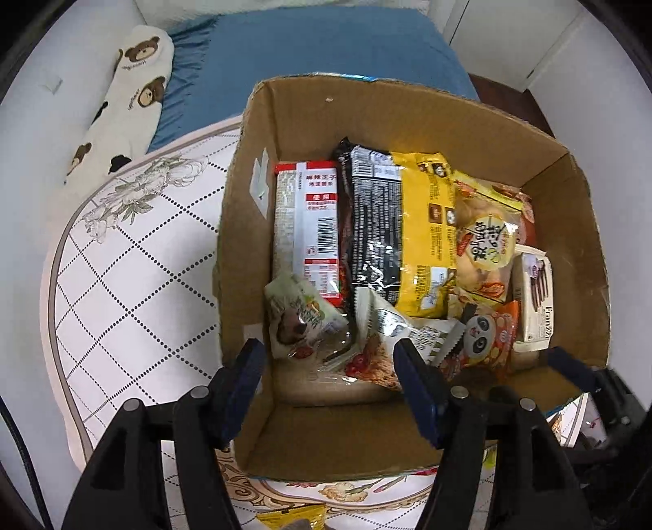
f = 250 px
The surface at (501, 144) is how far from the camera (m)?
Roughly 0.179 meters.
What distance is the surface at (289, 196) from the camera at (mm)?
It's about 210 millimeters away.
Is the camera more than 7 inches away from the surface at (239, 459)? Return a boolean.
false
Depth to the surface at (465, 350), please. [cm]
17.8 centimeters from the camera.
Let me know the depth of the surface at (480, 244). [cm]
About 20.3 centimeters from the camera.
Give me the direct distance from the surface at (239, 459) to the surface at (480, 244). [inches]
Roughly 9.9 inches in a straight line.
